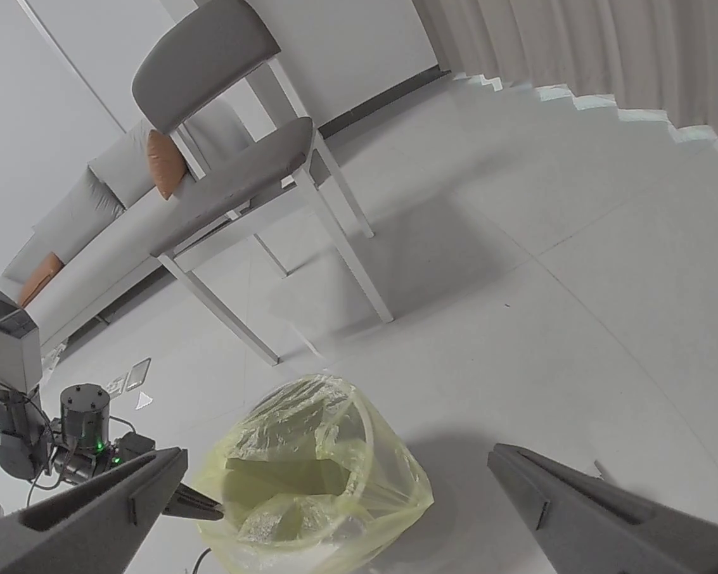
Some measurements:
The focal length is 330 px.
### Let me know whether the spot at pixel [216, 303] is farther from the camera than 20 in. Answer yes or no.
Yes

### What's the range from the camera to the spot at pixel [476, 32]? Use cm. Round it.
138 cm

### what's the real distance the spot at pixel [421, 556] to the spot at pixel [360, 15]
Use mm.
2527 mm

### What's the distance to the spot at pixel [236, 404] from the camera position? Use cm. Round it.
81 cm

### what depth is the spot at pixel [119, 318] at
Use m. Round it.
1.71 m

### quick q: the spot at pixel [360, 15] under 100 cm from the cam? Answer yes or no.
No

